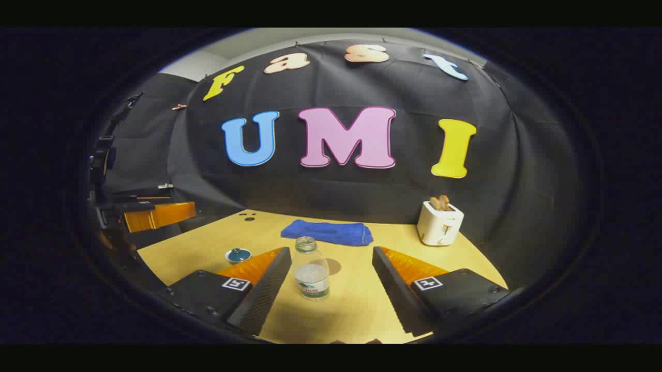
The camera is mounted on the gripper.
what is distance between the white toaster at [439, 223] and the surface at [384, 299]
Straight line: 34 centimetres.
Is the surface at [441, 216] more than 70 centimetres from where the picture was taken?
no
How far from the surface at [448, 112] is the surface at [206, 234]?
Roughly 119 centimetres in a straight line.
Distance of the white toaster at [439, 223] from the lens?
Maybe 46 centimetres.
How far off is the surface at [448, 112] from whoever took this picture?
About 49 centimetres.
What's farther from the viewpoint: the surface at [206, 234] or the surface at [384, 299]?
It's the surface at [206, 234].
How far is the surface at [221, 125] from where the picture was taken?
Depth: 65 centimetres.
